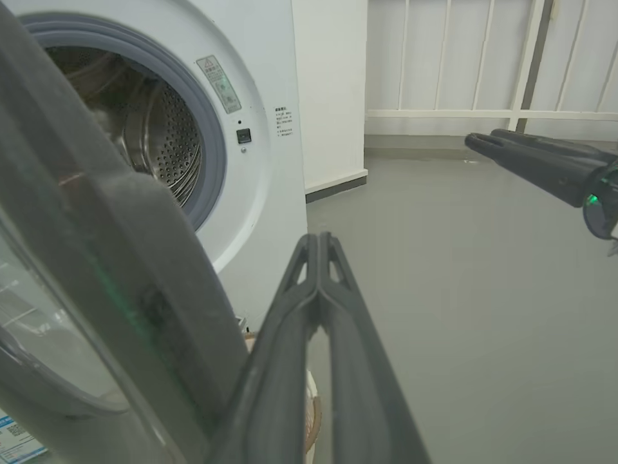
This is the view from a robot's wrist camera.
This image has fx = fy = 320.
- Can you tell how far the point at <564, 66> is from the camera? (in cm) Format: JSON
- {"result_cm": 139.6}
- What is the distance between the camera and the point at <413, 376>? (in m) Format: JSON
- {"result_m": 0.659}
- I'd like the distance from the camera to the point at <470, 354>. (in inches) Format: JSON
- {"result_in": 27.1}
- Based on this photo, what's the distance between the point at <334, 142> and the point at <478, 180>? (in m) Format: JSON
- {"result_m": 0.726}
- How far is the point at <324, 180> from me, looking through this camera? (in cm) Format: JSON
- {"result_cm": 137.5}
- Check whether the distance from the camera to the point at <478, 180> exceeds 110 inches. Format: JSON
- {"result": false}
